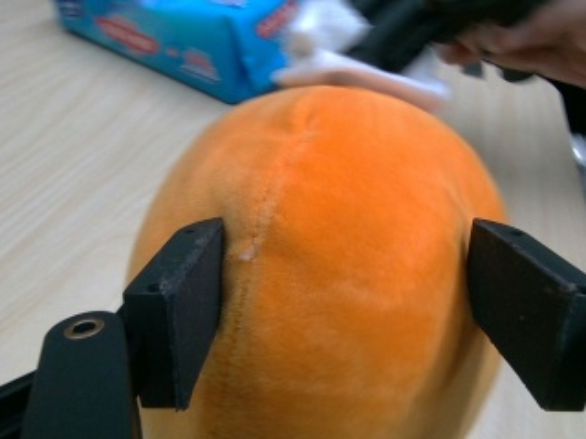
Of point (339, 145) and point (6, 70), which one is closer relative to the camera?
point (339, 145)

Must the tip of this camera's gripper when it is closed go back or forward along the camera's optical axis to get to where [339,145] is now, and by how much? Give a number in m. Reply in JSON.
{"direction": "back", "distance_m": 0.022}

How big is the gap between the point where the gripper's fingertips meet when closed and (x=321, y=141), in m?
0.035

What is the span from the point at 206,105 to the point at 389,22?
18.2 centimetres

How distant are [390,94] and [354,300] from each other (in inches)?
3.61

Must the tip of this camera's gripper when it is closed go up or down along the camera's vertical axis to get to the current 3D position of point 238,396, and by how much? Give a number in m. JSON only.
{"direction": "down", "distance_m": 0.025}

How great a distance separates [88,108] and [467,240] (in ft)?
0.881

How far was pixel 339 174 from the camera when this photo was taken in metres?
0.087

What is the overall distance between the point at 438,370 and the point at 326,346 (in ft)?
0.084

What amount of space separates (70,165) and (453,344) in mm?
232

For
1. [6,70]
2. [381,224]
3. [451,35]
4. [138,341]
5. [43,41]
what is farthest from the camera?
[43,41]

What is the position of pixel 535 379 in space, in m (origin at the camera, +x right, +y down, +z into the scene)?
(0.043, 0.029, 0.069)

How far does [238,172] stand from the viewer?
0.092 meters

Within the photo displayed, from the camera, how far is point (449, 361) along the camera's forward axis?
8.3 centimetres

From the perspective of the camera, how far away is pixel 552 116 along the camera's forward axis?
330 mm

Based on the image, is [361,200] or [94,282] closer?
[361,200]

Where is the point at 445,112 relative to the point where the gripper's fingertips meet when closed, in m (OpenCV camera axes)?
(0.109, -0.094, 0.203)

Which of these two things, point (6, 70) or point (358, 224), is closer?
point (358, 224)

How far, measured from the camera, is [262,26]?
27.1 cm

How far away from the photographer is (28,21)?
1.163ft

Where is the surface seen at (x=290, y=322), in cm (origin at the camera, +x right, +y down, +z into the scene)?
(0.0, 2.0, 7.6)

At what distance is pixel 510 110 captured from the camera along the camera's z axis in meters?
0.327

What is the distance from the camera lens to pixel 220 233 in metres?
0.084

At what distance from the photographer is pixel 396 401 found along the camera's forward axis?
0.076 meters

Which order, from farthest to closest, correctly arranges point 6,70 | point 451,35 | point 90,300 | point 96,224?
point 6,70 > point 96,224 > point 90,300 > point 451,35

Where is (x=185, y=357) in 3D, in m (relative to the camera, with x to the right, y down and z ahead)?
(-0.017, 0.023, 0.066)
